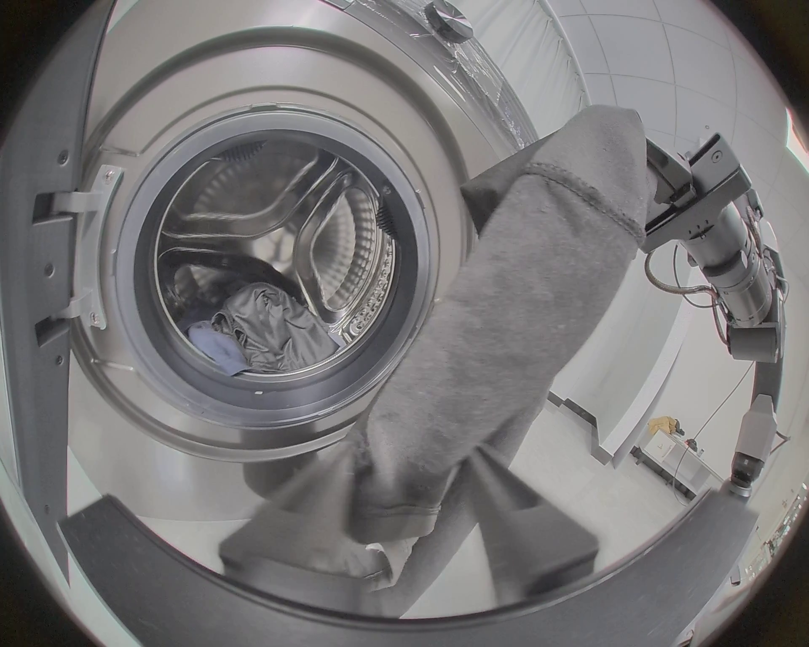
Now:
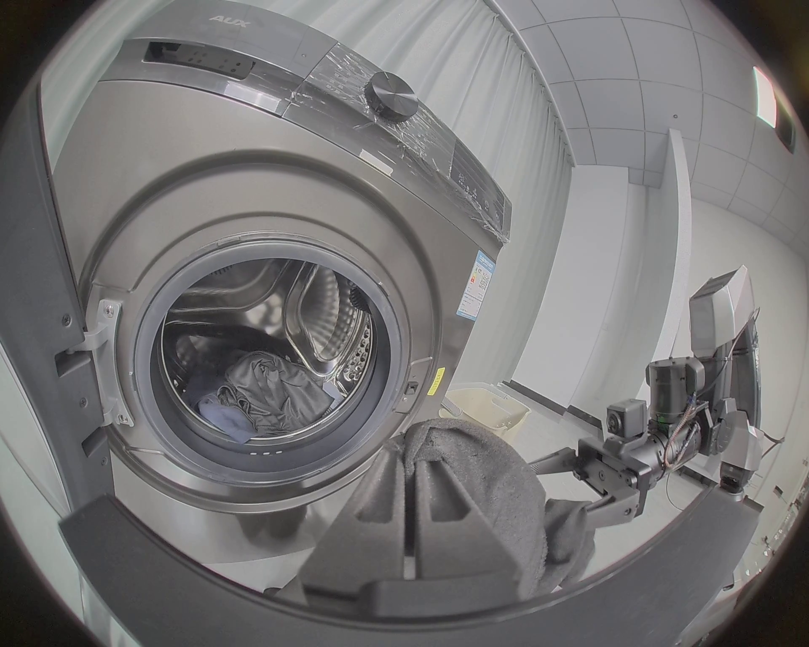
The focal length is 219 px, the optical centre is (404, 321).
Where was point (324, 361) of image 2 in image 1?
[332, 310]
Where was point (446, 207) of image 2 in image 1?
[491, 134]
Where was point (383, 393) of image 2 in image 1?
[402, 327]
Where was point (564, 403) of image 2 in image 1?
[562, 395]
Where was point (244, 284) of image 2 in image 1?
[256, 211]
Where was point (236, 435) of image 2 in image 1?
[225, 365]
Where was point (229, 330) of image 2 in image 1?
[235, 261]
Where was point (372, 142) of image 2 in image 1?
[427, 52]
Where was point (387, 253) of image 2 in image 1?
[427, 163]
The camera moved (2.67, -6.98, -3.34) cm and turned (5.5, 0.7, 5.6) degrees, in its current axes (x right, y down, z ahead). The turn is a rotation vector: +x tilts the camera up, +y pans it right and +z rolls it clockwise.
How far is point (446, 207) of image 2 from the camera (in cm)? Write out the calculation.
Same point in image 1: (491, 134)
Lens distortion: too large to triangulate
Estimated depth ~ 26.3 cm
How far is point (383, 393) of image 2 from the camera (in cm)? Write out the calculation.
Same point in image 1: (402, 327)
Lens distortion: small
Without the rotation = (402, 327) rotated by (-5.5, -0.7, -5.6) degrees = (401, 348)
Shift in y = 348 - 393 = -45 px
Pixels from centre = 348 - 321 = 27 px
Depth = (focal length * move down - pixels from centre * move ahead) / shift = (219 * (-6.98) - 27 * (-3.34)) / (-45) = (-1528.62 - (-90.18)) / (-45) = -1438.44 / (-45) = 32.0 cm
